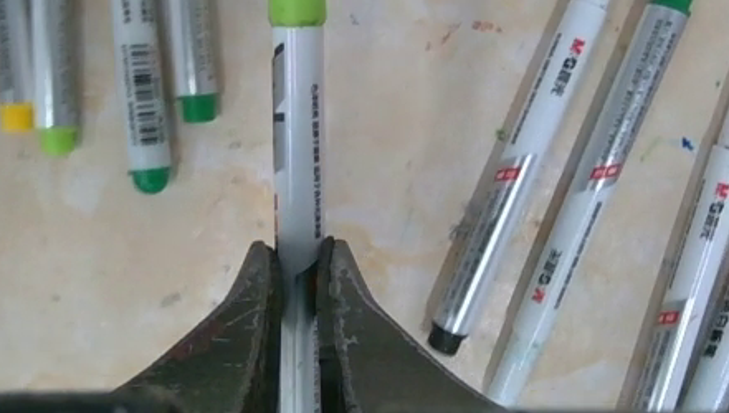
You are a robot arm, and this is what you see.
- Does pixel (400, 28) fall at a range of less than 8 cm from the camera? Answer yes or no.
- No.
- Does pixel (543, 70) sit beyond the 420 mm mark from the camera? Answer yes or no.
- No.
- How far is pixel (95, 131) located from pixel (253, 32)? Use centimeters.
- Estimated: 5.4 cm.
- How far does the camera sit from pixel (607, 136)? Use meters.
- Its depth is about 0.186 m.
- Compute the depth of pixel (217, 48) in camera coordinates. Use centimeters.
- Somewhere near 19.3 cm.
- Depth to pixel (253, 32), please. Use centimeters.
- Looks like 19.2 cm.
